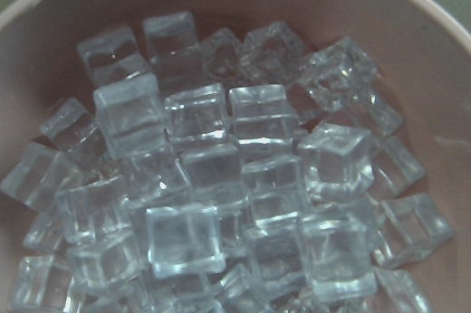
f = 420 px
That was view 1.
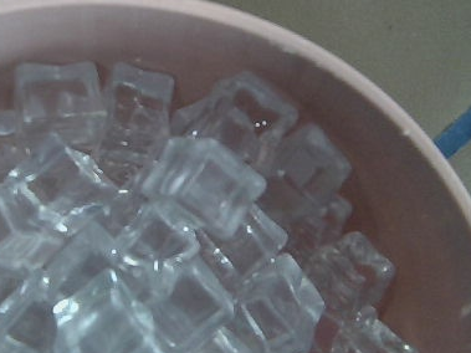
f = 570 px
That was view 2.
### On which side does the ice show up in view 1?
right

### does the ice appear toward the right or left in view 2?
left

